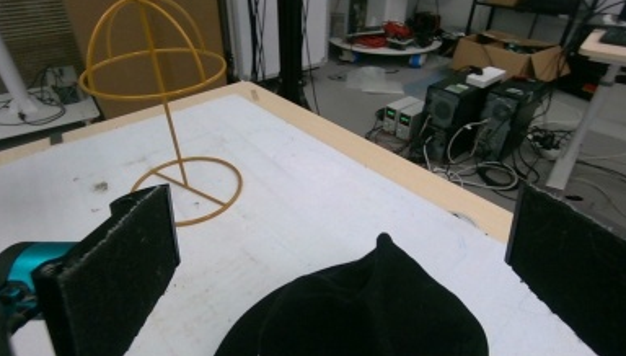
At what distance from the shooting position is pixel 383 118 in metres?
2.132

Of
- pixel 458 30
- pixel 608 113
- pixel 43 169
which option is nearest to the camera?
pixel 43 169

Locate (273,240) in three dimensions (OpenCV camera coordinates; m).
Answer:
(-0.049, 0.076, 0.430)

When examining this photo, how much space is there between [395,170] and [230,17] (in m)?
1.905

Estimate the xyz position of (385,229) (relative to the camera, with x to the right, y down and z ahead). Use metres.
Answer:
(0.091, 0.065, 0.450)

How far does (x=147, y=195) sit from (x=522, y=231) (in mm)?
89

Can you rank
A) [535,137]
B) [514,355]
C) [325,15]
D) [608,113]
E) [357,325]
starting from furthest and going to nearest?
[325,15]
[535,137]
[608,113]
[514,355]
[357,325]

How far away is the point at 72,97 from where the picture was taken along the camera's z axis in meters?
2.099

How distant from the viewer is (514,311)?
1.176 ft

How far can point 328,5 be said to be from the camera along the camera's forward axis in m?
2.548

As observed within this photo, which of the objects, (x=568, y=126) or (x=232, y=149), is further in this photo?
(x=568, y=126)

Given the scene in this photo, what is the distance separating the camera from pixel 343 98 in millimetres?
2461

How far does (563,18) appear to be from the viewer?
102.74 inches

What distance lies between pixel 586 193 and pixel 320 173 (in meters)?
1.618

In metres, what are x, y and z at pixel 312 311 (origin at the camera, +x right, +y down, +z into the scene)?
(-0.001, 0.073, 0.194)

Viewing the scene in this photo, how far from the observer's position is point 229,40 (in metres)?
2.230

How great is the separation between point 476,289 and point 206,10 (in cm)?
210.5

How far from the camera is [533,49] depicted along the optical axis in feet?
7.921

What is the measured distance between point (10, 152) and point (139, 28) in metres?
1.499

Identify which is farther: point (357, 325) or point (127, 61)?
point (127, 61)

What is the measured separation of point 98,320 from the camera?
0.198 feet

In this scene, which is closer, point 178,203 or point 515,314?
point 515,314

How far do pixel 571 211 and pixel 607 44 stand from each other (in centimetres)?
146.2
